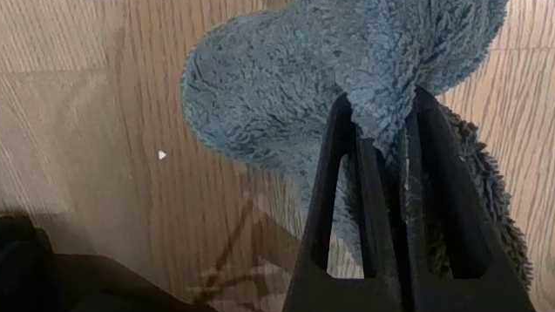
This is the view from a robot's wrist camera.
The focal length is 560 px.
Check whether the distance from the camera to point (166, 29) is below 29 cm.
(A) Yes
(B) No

B

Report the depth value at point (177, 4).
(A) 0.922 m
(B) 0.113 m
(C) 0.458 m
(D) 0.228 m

C

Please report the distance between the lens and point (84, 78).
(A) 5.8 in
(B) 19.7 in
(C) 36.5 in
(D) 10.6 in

B

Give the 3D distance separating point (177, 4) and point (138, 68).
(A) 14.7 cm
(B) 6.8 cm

B

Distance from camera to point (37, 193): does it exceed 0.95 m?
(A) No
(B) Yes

A

